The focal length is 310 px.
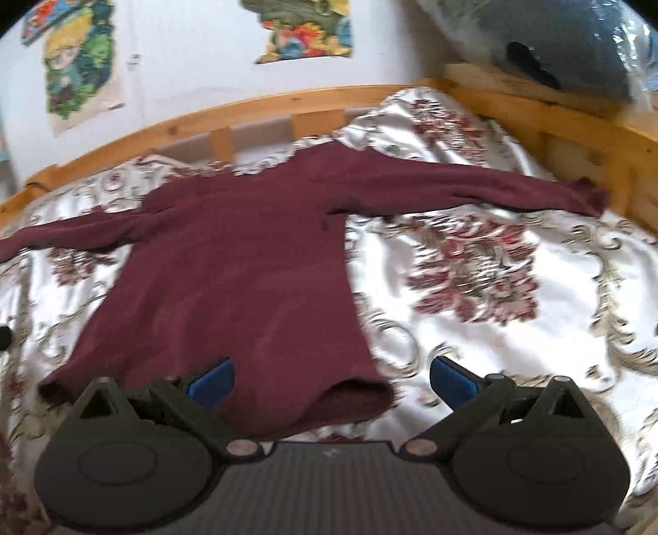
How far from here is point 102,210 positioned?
0.459 m

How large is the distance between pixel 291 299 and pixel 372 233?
0.473ft

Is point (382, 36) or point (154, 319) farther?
point (382, 36)

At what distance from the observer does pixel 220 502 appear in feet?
0.127

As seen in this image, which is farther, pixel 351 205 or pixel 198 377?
pixel 351 205

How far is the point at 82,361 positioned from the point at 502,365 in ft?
1.325

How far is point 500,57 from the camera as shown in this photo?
33.4 cm

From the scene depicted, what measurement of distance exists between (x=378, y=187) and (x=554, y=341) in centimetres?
31.5

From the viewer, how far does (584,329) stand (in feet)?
0.603

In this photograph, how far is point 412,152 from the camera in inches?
17.68

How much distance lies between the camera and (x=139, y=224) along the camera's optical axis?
1.439 feet

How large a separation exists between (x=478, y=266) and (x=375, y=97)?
1.715ft

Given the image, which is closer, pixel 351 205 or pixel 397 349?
pixel 397 349

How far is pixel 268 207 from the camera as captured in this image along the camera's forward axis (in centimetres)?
44.7

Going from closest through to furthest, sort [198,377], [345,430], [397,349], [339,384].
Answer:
1. [198,377]
2. [345,430]
3. [339,384]
4. [397,349]

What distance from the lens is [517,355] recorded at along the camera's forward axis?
0.684 feet

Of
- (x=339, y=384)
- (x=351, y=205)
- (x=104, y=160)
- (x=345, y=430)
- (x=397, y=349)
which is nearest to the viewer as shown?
(x=345, y=430)

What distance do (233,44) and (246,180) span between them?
37.9cm

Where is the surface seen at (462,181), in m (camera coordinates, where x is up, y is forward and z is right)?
(0.142, 0.373, 0.178)

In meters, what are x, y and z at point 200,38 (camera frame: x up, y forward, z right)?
(0.585, 0.491, -0.313)

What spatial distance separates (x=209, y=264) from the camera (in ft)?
1.251

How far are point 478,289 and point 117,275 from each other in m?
0.497

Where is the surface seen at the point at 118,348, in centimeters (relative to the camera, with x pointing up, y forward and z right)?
(-6.9, 27.0, -23.6)
